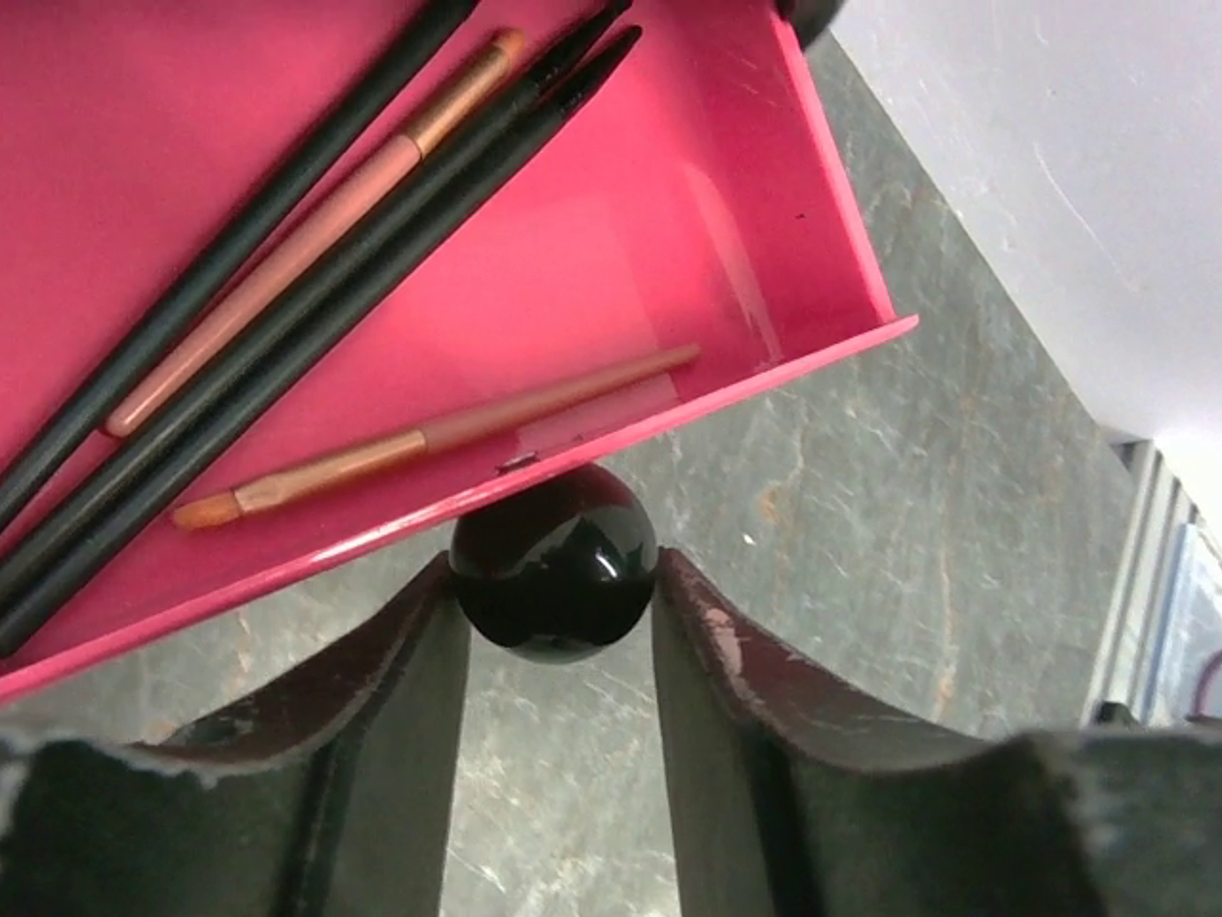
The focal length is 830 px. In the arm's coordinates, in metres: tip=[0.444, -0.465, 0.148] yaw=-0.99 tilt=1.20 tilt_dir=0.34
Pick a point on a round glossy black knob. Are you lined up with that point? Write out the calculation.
Round glossy black knob: at (552, 553)
Spot straight below the gripper: (557, 564)
Gap right in the picture ≈ -0.011 m
Gap up in the picture ≈ -0.001 m
Picture right, in the arm's axes = (cos(yaw), sin(yaw)) = (cos(-0.99), sin(-0.99)) = (0.549, -0.836)
Picture up, in the arm's axes = (-sin(yaw), cos(yaw)) = (0.836, 0.549)
Move = gap right · picture right + gap up · picture up = -0.011 · (0.549, -0.836) + (-0.001) · (0.836, 0.549) = (-0.007, 0.009) m
Target = tip + move = (0.444, -0.465) + (-0.007, 0.009) = (0.437, -0.456) m
Distance to move = √((-0.007)² + 0.009²) = 0.011 m
Lined up (within 0.02 m)? 0.011 < 0.02, so yes
